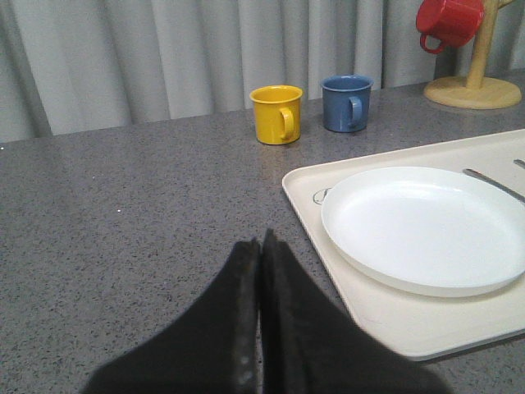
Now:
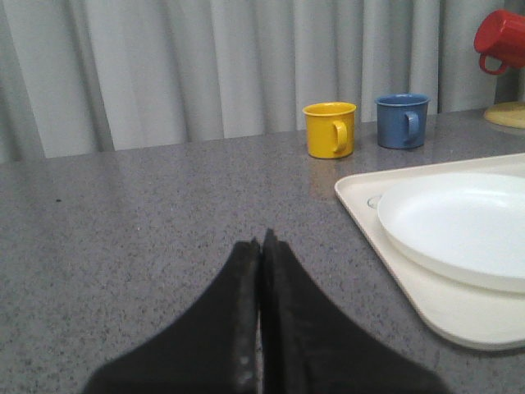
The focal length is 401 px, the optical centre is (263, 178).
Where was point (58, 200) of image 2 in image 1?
out of view
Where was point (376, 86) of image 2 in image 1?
[323, 63]
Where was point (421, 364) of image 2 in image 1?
hidden
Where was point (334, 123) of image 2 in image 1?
[281, 111]
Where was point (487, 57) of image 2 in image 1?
[427, 37]
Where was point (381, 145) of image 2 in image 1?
[327, 128]
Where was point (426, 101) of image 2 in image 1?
[369, 85]
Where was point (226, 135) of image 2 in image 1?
[172, 115]
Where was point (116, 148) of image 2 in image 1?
[54, 133]
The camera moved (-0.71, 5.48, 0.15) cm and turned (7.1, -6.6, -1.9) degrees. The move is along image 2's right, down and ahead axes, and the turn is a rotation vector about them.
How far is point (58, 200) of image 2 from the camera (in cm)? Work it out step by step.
In image 1: out of view, so can't triangulate
Depth by eye ≈ 53.3 cm
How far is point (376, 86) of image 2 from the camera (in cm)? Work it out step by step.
In image 1: (323, 63)
Lens distortion: small
Without the rotation = (323, 63) rotated by (-7.1, 6.6, 1.9) degrees = (372, 116)
Parallax in y = 116 - 86 = 30 px
Pixels from centre = 116 - 178 = -62 px
Depth = (focal length * move down - pixels from centre * move ahead) / parallax = (401 * 5.48 - (-62) * 0.15) / 30 = (2197.48 - (-9.3)) / 30 = 2206.78 / 30 = 73.6 cm
